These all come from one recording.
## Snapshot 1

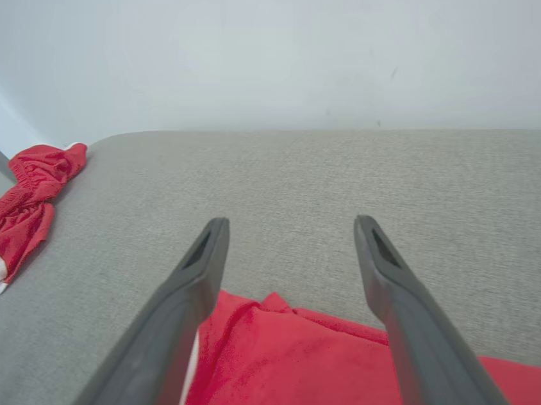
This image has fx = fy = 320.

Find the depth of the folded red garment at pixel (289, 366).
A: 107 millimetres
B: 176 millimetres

B

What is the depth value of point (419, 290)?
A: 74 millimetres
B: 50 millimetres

A

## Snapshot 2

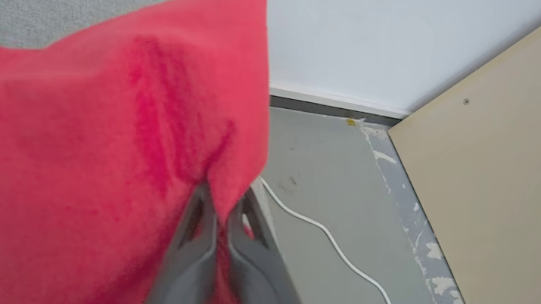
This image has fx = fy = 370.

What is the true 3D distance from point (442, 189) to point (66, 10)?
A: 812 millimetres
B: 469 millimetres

A

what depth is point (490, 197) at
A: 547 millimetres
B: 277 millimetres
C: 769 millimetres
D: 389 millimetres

C

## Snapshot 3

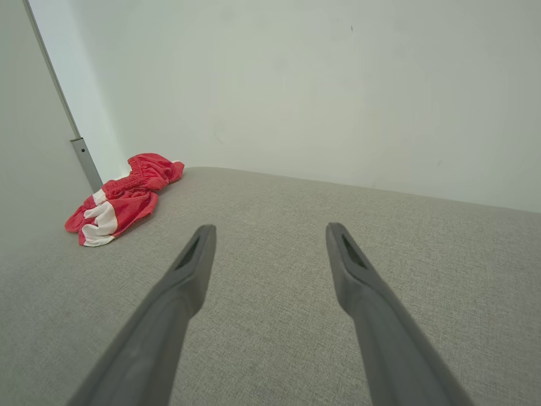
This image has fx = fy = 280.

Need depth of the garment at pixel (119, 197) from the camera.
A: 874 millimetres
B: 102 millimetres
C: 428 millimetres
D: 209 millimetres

C

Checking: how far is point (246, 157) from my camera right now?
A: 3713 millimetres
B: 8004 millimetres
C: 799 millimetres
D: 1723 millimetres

C

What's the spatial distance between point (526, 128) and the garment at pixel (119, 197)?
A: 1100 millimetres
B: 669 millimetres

B

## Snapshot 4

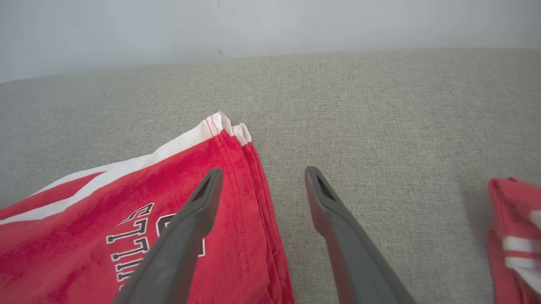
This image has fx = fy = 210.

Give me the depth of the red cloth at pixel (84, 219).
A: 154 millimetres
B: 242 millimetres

A

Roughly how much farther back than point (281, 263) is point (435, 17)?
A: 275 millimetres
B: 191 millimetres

B

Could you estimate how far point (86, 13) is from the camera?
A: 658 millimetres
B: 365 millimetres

B

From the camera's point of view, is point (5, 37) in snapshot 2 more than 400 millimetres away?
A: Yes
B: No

B

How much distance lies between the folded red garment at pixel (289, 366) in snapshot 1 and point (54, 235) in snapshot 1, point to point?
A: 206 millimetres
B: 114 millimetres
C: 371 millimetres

C

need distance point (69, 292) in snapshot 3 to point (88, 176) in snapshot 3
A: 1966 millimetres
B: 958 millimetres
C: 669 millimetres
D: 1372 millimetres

B

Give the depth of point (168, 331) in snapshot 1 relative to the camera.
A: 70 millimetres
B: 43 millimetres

A

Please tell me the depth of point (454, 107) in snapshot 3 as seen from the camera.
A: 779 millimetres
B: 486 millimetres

B

